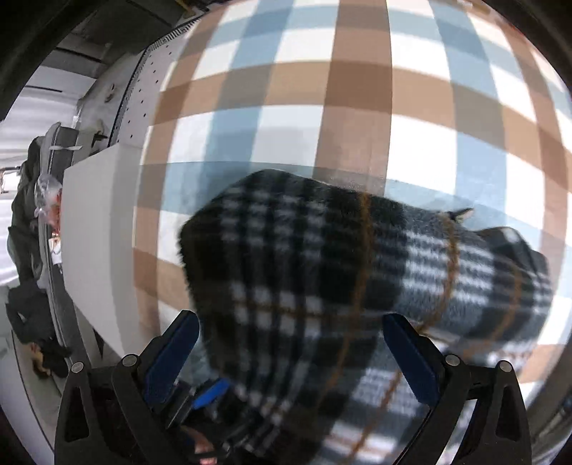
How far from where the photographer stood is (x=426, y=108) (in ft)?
0.624

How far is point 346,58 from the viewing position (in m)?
0.209

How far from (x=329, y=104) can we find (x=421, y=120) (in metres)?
0.113

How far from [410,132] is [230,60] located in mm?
297

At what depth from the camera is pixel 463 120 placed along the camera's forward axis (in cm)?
17.6

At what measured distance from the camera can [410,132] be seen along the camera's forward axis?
0.203m

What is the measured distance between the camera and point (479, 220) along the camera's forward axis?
0.185m

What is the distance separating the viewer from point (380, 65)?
198mm

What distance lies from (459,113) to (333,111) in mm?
163

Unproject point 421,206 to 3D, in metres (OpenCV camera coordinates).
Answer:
(0.139, -0.043, 0.209)

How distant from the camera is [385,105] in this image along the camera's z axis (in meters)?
0.206

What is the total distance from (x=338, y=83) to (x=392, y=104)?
72 millimetres

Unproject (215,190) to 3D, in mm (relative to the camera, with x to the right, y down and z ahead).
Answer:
(-107, -77, 286)

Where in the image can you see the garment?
[321,279]

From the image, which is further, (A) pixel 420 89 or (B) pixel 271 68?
(B) pixel 271 68

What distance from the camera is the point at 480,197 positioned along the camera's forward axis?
18.2cm

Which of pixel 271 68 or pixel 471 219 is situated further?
pixel 271 68

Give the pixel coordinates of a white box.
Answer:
(100,250)

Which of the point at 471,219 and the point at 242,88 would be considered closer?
the point at 471,219
